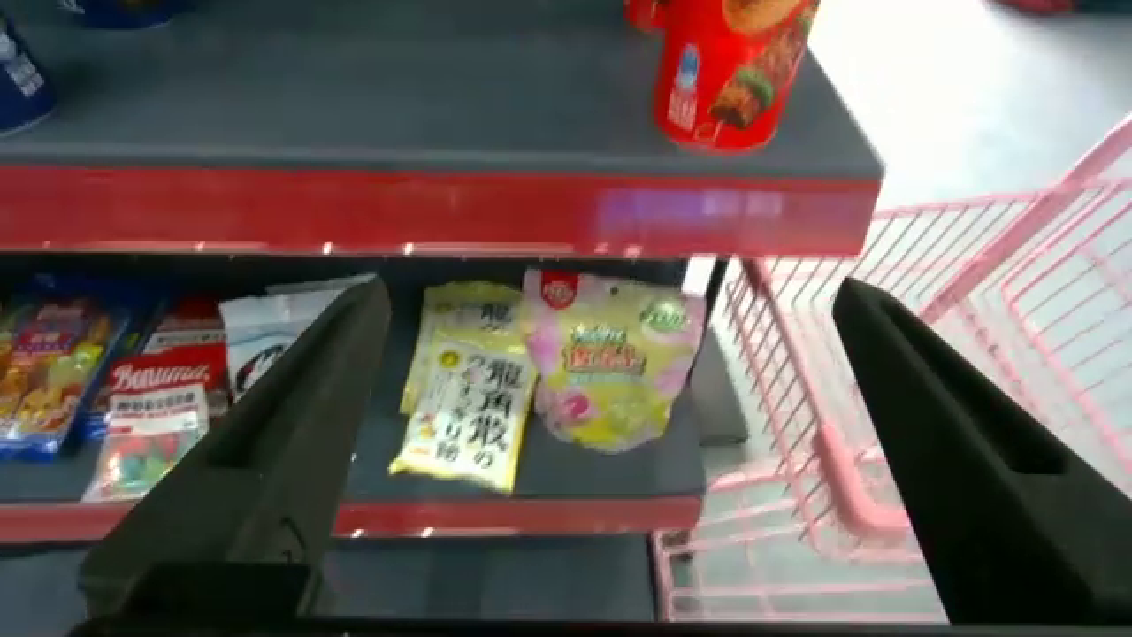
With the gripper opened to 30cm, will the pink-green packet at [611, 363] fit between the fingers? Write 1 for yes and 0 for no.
1
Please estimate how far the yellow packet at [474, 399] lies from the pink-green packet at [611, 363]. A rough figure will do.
17cm.
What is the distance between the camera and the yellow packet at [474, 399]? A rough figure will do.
65cm.
